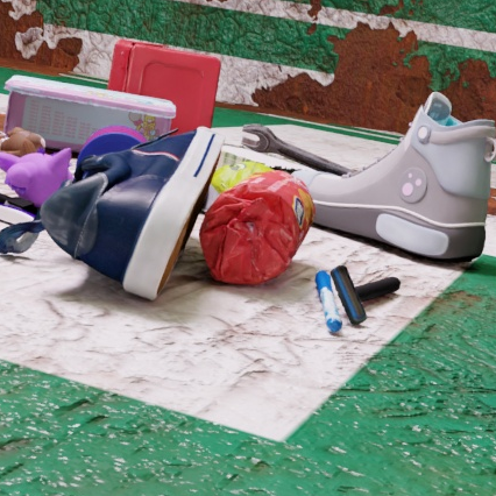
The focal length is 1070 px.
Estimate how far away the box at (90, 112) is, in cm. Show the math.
Edge pixels: (7, 105), (170, 132)
True size ≈ 20.8 cm
Size in pixels = sqrt((170 - 7)^2 + (132 - 105)^2) = 165 px
Depth = focal length * true size / size in pixels = 1070 * 20.8 / 165 = 134.9 cm
